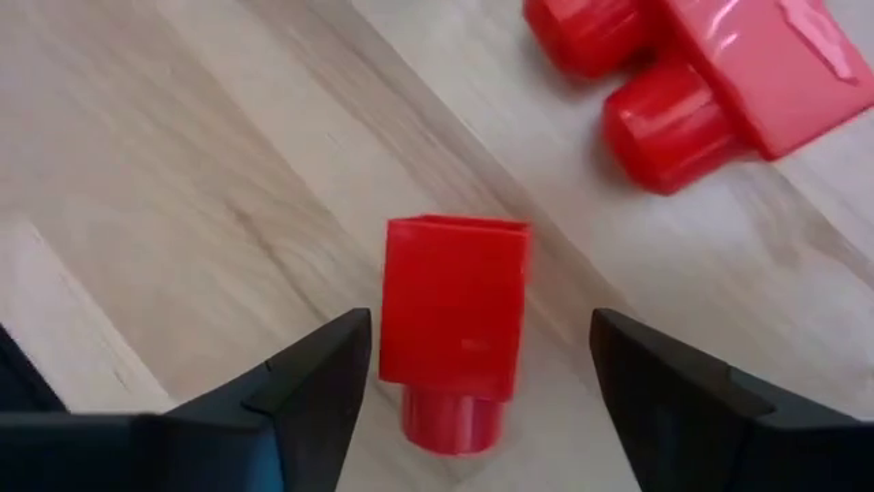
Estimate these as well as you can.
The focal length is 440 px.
Sideways move to line up with the small red block seen at x=454, y=328, please. Measure in cm.
=> Left 0.7 cm.
Checking: how far is the small red block seen at x=454, y=328 from my camera right now? Measure in cm.
=> 9.2 cm.
